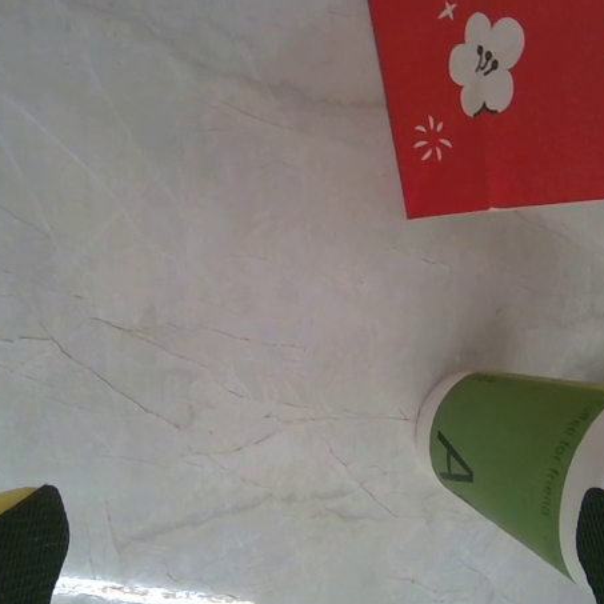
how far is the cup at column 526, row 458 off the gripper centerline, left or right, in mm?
right: 80 mm
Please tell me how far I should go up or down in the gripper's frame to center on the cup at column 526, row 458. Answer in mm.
down: 64 mm
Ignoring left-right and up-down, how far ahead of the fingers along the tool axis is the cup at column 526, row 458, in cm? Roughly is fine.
9 cm
